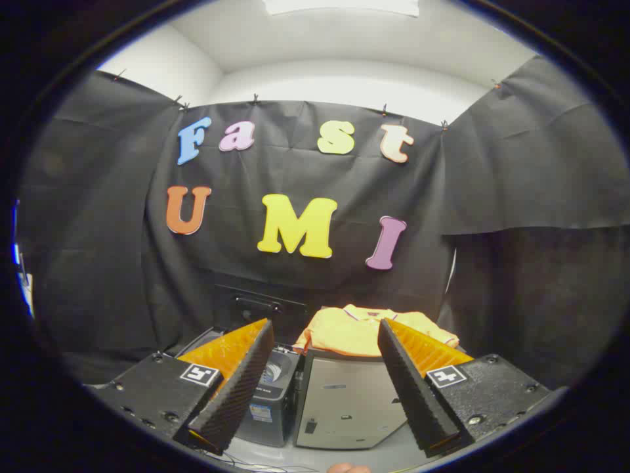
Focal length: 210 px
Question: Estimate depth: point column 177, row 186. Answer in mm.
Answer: Approximately 1020 mm.

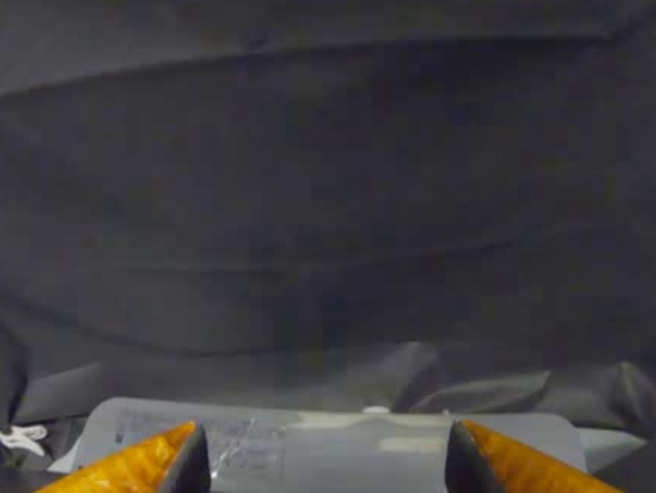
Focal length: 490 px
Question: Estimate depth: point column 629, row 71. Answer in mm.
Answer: Approximately 389 mm.

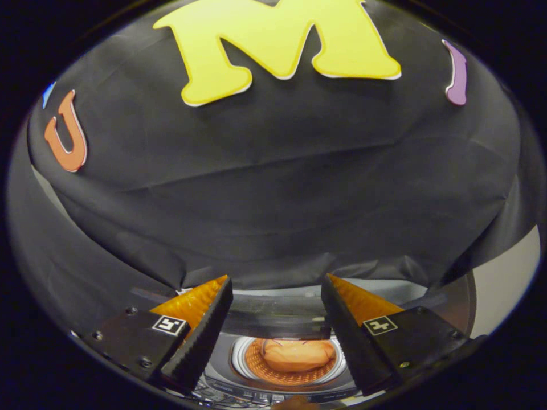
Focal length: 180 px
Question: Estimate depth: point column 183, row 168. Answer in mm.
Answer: Approximately 381 mm.

